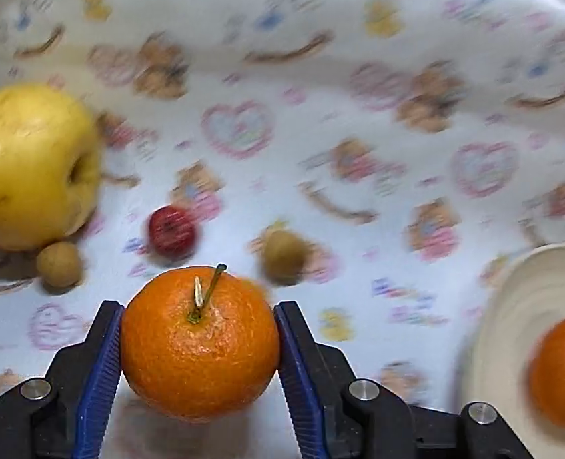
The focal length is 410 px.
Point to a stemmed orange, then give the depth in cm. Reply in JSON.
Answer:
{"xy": [200, 343], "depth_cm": 9.7}

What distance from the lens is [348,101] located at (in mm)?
187

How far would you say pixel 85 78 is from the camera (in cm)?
18.8

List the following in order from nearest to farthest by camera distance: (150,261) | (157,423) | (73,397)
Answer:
(73,397) → (157,423) → (150,261)

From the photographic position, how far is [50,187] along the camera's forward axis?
0.159 meters

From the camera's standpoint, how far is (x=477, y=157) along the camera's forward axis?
195 mm

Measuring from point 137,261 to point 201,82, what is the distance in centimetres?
9.8

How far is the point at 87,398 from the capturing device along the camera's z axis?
7.2 centimetres

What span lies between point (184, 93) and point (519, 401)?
0.223 m

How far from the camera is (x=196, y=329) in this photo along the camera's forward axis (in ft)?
0.322

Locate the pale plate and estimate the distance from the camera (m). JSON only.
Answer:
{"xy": [533, 289], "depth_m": 0.191}

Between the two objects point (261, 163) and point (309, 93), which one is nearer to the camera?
point (309, 93)

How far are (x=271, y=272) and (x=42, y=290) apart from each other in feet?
0.386

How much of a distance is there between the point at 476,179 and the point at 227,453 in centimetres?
17.7

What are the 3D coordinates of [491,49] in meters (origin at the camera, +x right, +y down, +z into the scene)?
(0.100, -0.078, 0.158)

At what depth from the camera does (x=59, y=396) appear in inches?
2.79

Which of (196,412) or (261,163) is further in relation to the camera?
(261,163)

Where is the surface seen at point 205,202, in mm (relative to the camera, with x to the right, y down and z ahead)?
(-42, -15, 221)

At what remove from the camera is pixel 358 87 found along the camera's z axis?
181mm
